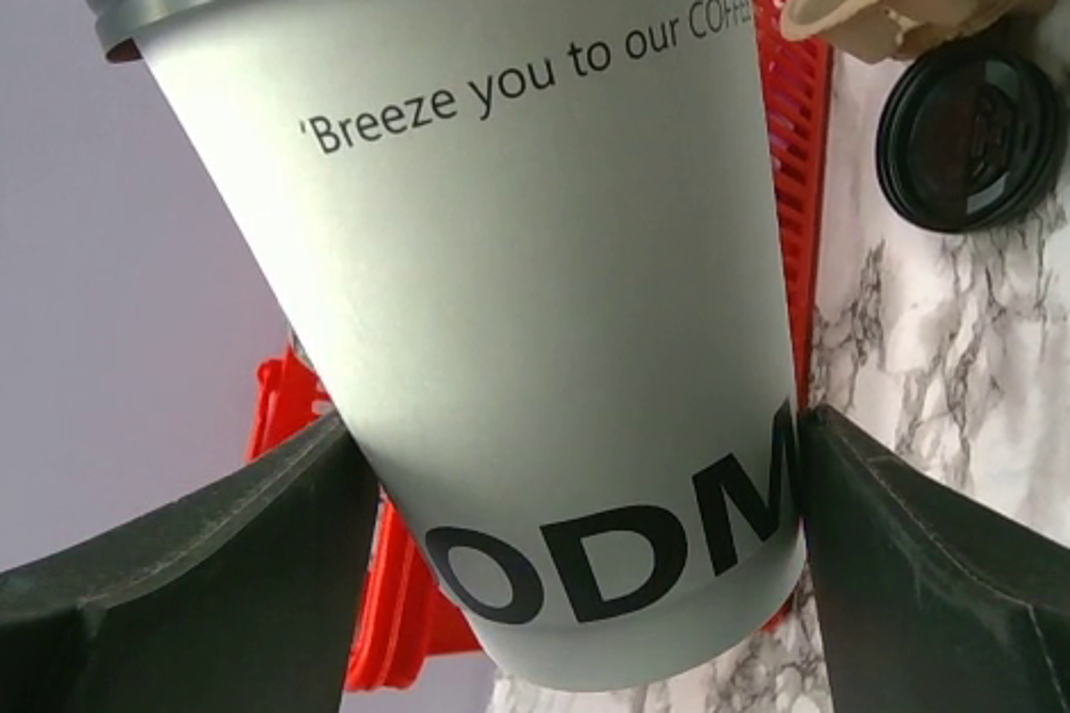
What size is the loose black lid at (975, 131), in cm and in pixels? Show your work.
Actual span ≈ 9.0 cm
Opposite edges: (917, 225), (1022, 57)
Apparent span = sqrt((1022 - 917)^2 + (225 - 57)^2) = 198 px
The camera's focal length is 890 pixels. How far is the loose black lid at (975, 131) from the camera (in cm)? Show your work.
Depth = focal length * actual span / apparent span = 890 * 9.0 / 198 = 40.5 cm
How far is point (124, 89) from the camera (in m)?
0.598
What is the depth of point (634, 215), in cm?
10.4
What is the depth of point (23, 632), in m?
0.061
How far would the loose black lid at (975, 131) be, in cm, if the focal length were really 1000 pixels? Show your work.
Depth = focal length * actual span / apparent span = 1000 * 9.0 / 198 = 45.5 cm
